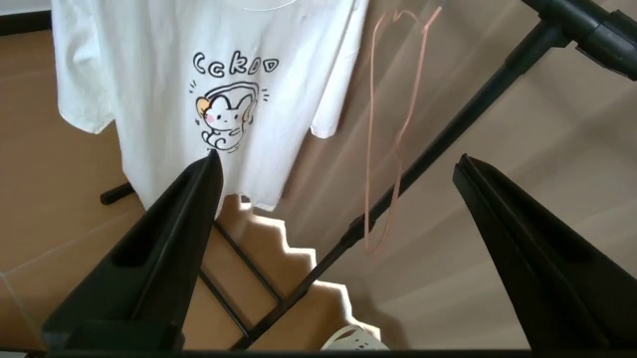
Between the spot at pixel (x=350, y=253) and the spot at pixel (x=597, y=132), the one closer to the camera is the spot at pixel (x=597, y=132).
The straight-line distance between the spot at pixel (x=318, y=107) and the spot at pixel (x=208, y=262) is 822 mm.
Between the spot at pixel (x=339, y=189) and the spot at pixel (x=560, y=150), the nearer to the camera turns out to be the spot at pixel (x=560, y=150).
Of the spot at pixel (x=318, y=107) and the spot at pixel (x=476, y=143), the one in front from the camera's view is the spot at pixel (x=476, y=143).
The scene depth at the spot at pixel (x=208, y=262) is 1228 mm.
The Euclidean distance from the spot at pixel (x=339, y=189) to the spot at pixel (x=560, y=150) measures 556 mm.
